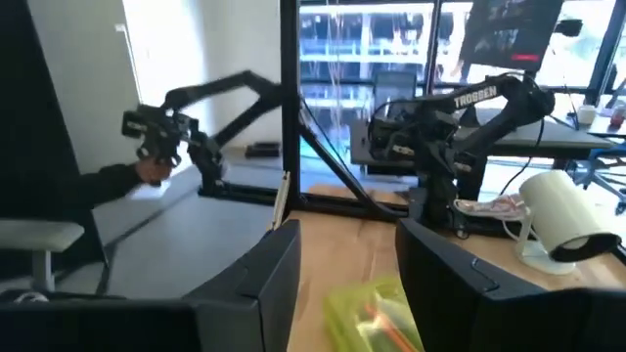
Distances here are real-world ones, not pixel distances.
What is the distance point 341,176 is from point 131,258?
1778 mm

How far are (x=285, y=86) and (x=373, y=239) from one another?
15.79 inches

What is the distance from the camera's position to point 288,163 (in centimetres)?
79.7

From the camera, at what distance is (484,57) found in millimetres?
1183

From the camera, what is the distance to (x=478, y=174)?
3.294 feet

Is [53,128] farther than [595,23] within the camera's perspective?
No

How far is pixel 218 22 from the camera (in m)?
2.880

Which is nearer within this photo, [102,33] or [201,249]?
[201,249]

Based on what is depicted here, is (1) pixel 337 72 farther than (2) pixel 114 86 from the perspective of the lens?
Yes

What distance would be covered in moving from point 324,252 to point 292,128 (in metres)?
0.299

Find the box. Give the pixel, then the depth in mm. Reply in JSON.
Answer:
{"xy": [377, 308], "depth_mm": 517}

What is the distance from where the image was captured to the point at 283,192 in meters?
0.788

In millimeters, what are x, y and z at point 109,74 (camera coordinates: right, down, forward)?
(-1582, -769, 2366)

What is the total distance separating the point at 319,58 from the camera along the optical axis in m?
3.653

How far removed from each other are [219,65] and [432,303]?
327.8cm

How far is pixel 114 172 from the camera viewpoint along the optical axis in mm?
732

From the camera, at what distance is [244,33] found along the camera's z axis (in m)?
2.880

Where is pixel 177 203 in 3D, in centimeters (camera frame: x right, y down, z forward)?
(-118.7, 22.5, 265.0)
